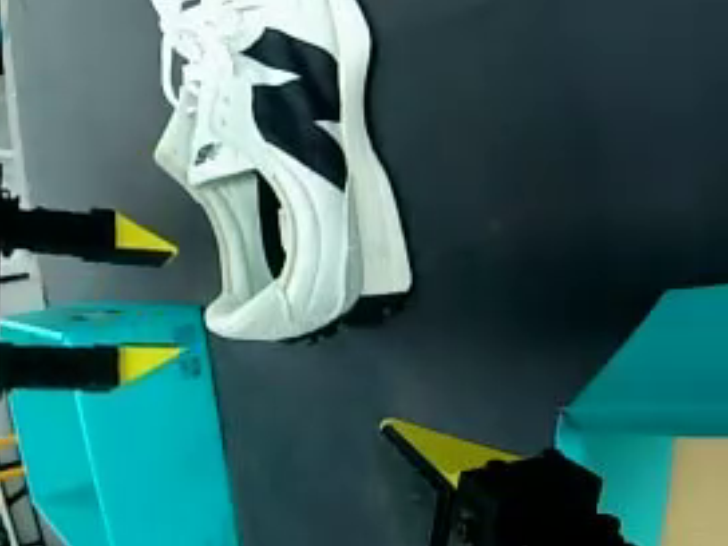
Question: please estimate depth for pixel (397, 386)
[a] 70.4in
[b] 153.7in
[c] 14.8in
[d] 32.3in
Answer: [c]

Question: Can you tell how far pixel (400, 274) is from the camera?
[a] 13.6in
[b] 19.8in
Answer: [a]

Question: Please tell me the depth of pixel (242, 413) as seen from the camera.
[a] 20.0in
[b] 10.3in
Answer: [a]

